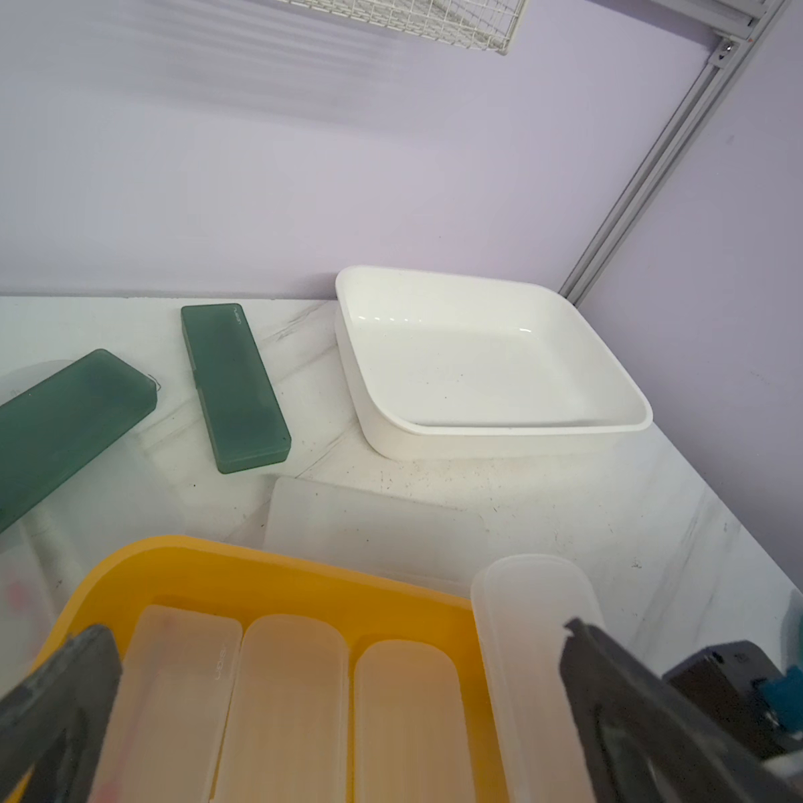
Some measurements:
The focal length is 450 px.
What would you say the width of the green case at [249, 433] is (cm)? ~7.0 cm
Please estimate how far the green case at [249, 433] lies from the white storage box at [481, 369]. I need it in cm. ~33.1 cm
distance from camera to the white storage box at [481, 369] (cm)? ~59.9 cm
